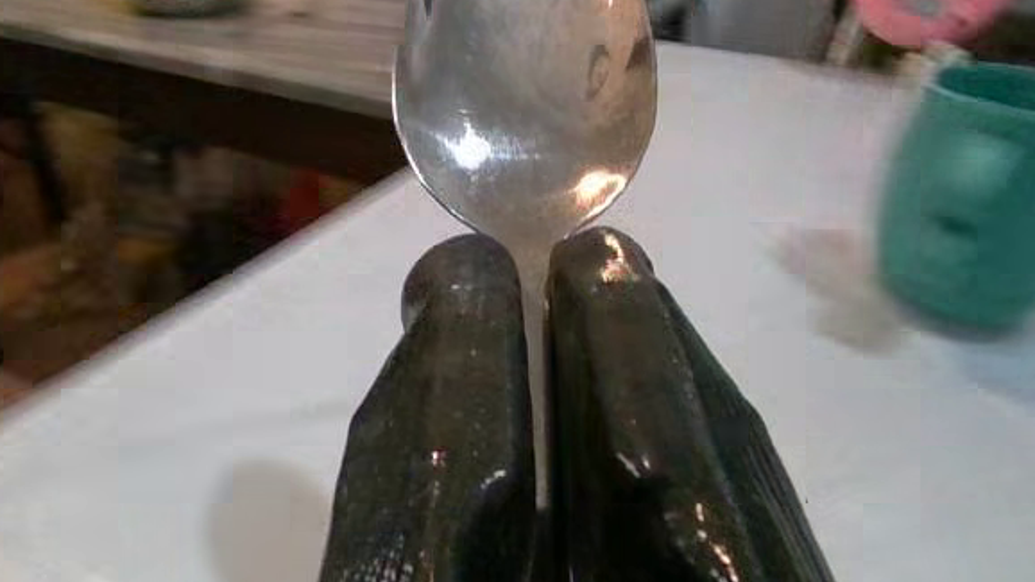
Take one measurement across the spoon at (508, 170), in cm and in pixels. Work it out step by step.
Actual size ≈ 3.6 cm
Edge pixels: (404, 153), (623, 190)
Size in pixels = √((623 - 404)² + (190 - 153)²) = 222 px
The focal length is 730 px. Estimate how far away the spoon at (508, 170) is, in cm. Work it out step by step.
Depth = focal length · actual size / size in pixels = 730 · 3.6 / 222 = 11.8 cm
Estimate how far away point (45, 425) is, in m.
0.212
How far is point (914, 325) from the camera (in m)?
0.287
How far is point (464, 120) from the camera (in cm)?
11.8
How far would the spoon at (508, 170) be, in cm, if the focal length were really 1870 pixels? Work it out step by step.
Depth = focal length · actual size / size in pixels = 1870 · 3.6 / 222 = 30.3 cm
